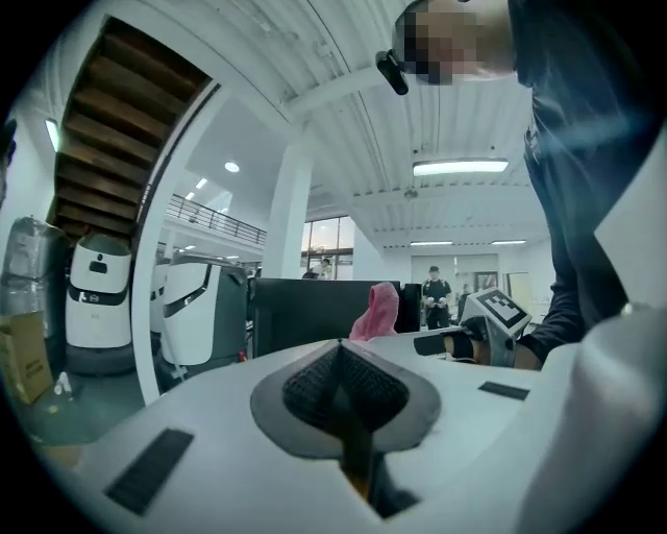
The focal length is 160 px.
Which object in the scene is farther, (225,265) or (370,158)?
(370,158)

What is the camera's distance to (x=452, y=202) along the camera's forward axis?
2662 mm

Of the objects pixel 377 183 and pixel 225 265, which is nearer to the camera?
pixel 225 265

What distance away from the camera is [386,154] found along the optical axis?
1.857m

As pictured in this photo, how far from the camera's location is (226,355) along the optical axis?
106.2 cm

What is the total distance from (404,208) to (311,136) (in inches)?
97.40

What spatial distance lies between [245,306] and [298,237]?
0.815 metres

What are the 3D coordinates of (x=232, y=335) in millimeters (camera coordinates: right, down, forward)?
(-915, 636, 1157)

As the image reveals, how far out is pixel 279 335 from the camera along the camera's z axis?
34.7cm

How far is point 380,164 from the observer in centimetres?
204.8

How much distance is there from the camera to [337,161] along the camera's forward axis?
2.074 meters

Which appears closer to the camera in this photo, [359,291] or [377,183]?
[359,291]

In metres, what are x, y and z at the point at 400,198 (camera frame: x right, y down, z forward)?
(1.137, -1.155, 2.594)

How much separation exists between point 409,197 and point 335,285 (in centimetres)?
233.9

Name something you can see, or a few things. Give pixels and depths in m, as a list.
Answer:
- dark fridge (302,314): 0.337 m

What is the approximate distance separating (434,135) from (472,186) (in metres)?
1.397

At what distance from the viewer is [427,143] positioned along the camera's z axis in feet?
4.989

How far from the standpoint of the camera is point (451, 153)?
1.569m
